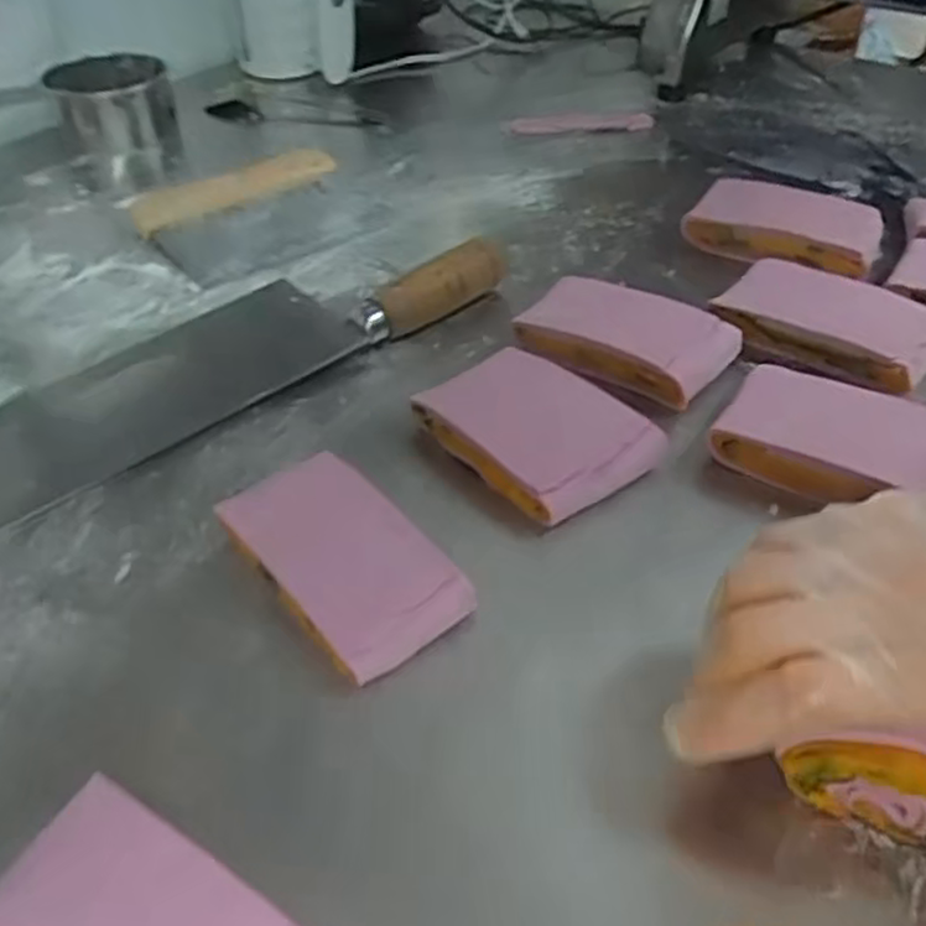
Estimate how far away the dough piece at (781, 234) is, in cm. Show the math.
Opposite edges: (684, 216), (880, 249)
True size: about 12.8 cm
Size in the image = sqrt((880 - 684)^2 + (249 - 216)^2) = 199 px
Focal length: about 860 px
Distance = focal length * true size / size in the image = 860 * 12.8 / 199 = 55.3 cm
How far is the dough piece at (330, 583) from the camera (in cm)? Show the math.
Opposite edges: (280, 471), (423, 648)
True size: about 9.2 cm
Size in the image = sqrt((423 - 280)^2 + (648 - 471)^2) = 228 px
Distance = focal length * true size / size in the image = 860 * 9.2 / 228 = 34.7 cm
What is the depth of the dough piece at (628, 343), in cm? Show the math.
Opposite edges: (539, 300), (720, 373)
True size: about 10.4 cm
Size in the image = sqrt((720 - 539)^2 + (373 - 300)^2) = 195 px
Distance = focal length * true size / size in the image = 860 * 10.4 / 195 = 45.9 cm
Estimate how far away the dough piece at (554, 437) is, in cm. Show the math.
Opposite edges: (412, 399), (665, 447)
True size: about 12.1 cm
Size in the image = sqrt((665 - 412)^2 + (447 - 399)^2) = 258 px
Distance = focal length * true size / size in the image = 860 * 12.1 / 258 = 40.3 cm
